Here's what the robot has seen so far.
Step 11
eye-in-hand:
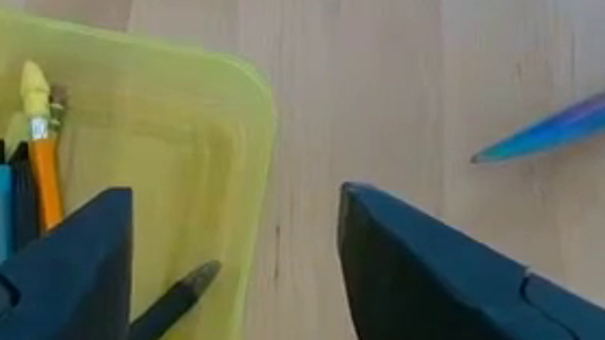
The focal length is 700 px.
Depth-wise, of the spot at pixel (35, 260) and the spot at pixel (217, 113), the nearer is the spot at pixel (35, 260).
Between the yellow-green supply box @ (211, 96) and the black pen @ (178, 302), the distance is 3.5 inches.
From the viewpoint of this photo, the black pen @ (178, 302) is 10.6 inches away.
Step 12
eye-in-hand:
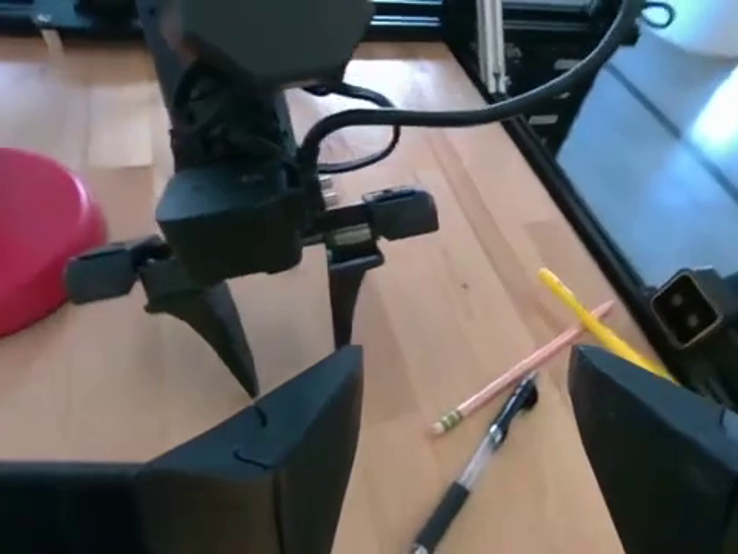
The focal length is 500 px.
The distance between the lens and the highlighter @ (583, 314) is 14.0 inches.
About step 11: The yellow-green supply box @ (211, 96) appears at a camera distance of 11.9 inches.
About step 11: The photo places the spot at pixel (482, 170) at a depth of 12.4 inches.
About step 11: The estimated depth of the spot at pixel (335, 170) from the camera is 11.9 inches.
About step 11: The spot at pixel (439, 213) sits 12.0 inches from the camera.
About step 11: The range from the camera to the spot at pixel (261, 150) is 11.8 inches.
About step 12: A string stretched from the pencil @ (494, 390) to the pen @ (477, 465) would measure 2.1 inches.
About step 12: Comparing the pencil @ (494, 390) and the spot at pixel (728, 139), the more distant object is the spot at pixel (728, 139).
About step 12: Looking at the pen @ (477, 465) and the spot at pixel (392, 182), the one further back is the spot at pixel (392, 182).
